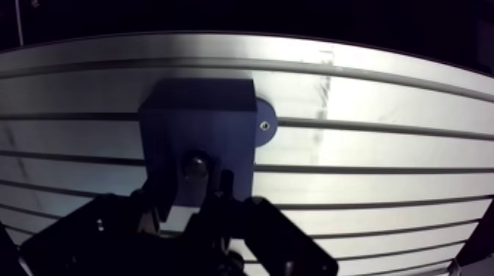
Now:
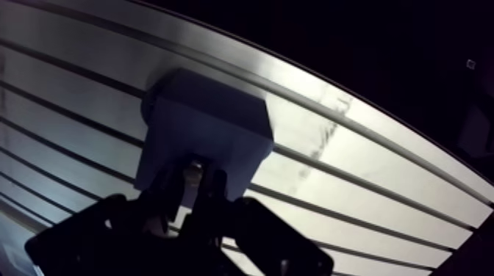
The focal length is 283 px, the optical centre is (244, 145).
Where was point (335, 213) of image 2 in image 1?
[368, 169]
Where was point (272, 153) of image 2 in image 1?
[278, 128]
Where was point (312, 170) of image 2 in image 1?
[325, 132]
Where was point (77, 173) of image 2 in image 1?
hidden
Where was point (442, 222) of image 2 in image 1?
[481, 143]
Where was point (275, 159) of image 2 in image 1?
[284, 133]
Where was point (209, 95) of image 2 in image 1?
[191, 91]
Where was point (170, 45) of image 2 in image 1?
[146, 61]
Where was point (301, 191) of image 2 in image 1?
[322, 157]
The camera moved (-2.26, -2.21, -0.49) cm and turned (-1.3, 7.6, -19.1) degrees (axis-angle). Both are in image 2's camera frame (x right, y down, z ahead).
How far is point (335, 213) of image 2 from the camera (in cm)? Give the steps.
Match in image 1: (368, 169)
Lens distortion: too large to triangulate
Estimated depth ≈ 30.0 cm
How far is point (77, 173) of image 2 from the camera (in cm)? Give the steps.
Match in image 1: hidden, so can't triangulate
Estimated depth ≈ 28.1 cm
